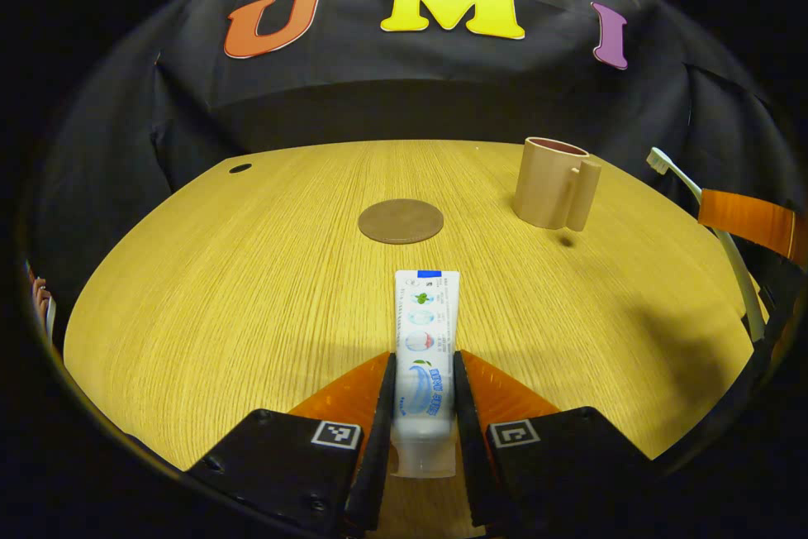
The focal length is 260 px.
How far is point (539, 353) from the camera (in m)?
0.158
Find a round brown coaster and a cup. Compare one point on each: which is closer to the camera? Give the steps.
Round brown coaster: pixel (398, 221), depth ≈ 29.1 cm
Cup: pixel (559, 173), depth ≈ 24.0 cm
Comparison: 24.0 < 29.1
Closer to the camera: cup
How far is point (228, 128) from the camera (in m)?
0.480
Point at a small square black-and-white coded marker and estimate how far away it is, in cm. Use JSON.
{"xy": [335, 433], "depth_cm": 6.2}
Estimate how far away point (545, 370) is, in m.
0.146
